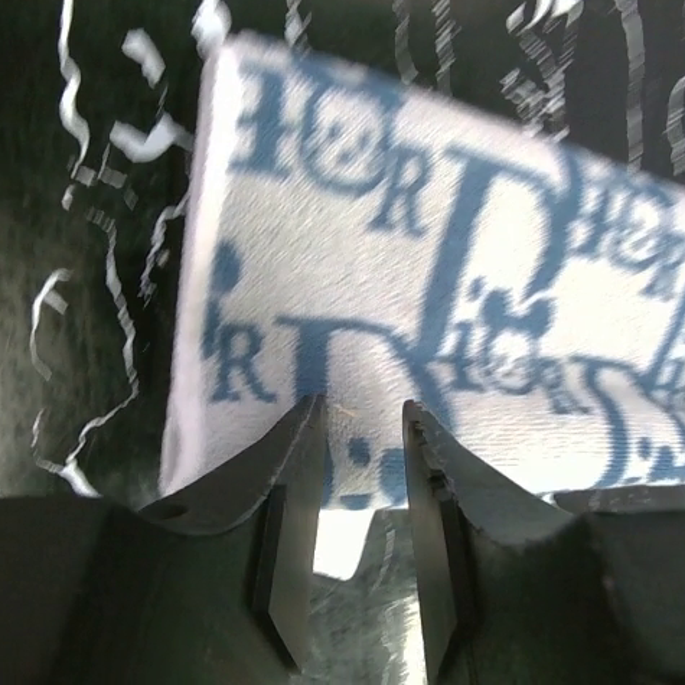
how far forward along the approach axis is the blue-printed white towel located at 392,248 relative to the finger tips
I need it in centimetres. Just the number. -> 4.0
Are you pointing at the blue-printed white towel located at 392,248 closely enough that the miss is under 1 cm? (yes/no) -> no
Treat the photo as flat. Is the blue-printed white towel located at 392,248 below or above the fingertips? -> above
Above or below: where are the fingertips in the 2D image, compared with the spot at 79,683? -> above
